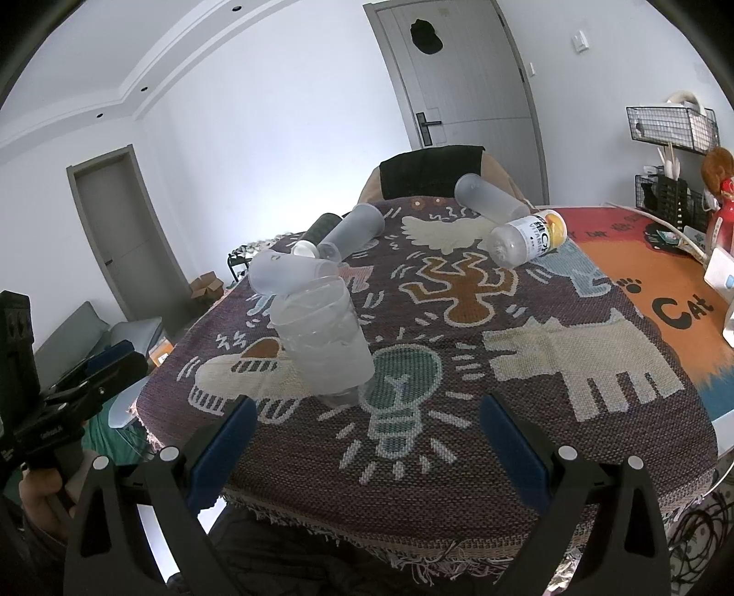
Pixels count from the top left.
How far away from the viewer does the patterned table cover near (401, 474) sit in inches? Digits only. 7.0
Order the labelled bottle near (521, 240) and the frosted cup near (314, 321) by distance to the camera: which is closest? frosted cup
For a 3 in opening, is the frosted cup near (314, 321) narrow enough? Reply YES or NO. YES.
